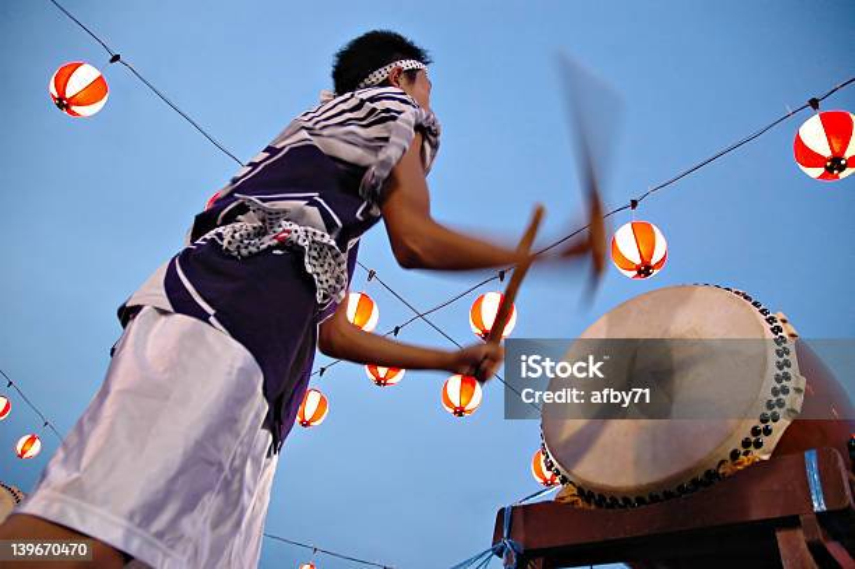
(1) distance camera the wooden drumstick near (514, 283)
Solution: Approx. 1.675 m.
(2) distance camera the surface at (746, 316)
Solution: Approx. 2.264 m.
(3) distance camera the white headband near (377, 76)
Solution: Approx. 1.898 m.
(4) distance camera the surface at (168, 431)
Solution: Approx. 1.259 m.
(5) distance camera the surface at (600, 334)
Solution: Approx. 2.557 m.
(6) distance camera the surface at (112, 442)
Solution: Approx. 1.234 m.
